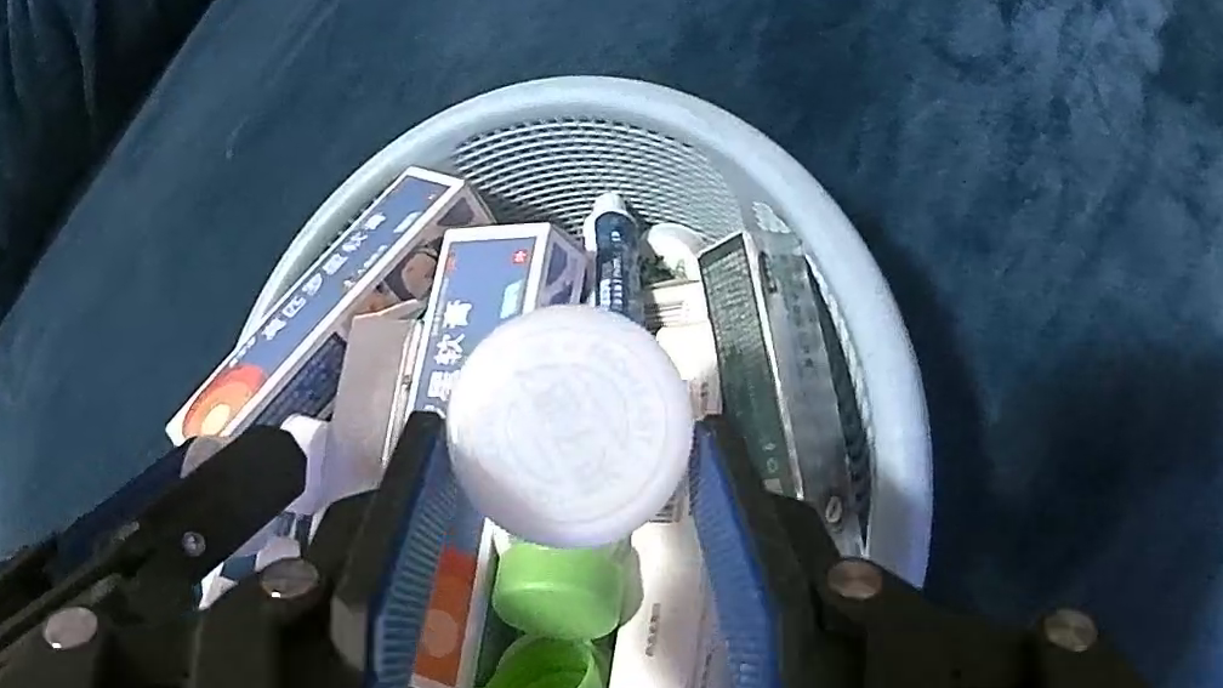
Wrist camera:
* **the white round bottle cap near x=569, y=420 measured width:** 41 mm
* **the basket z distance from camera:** 247 mm
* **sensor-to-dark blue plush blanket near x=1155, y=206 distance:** 182 mm
